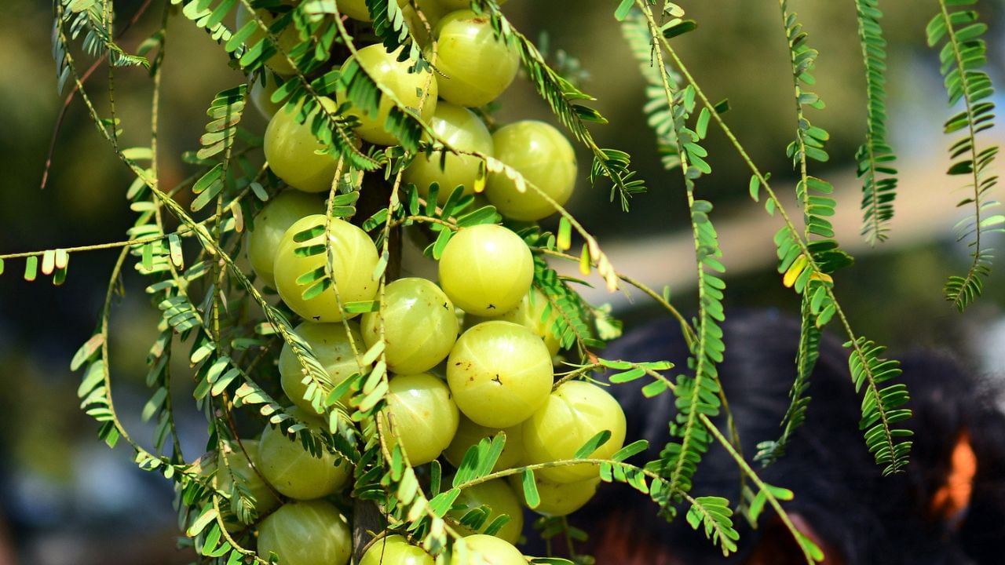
Q1. Estimate the round yellow-green fruit at (343, 268)'s real width, not how big it looks in the image.
A1. 31 mm.

Q2. Guess how far the round yellow-green fruit at (343, 268) is from the lens.
A2. 312 mm.

